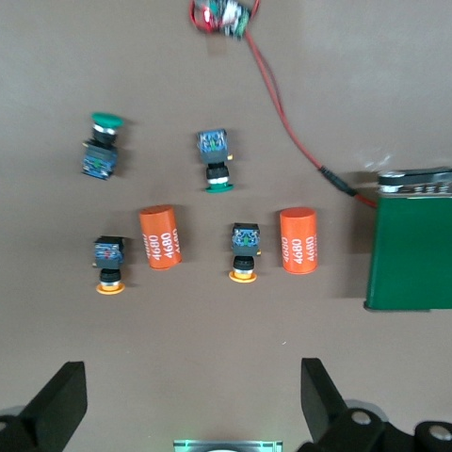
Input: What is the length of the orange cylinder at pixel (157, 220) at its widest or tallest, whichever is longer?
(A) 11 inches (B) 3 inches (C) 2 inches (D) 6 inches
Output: B
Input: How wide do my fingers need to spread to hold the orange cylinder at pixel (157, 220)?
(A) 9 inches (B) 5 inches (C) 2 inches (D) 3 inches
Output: C
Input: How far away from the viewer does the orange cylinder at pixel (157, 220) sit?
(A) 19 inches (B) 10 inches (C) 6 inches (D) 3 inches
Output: A
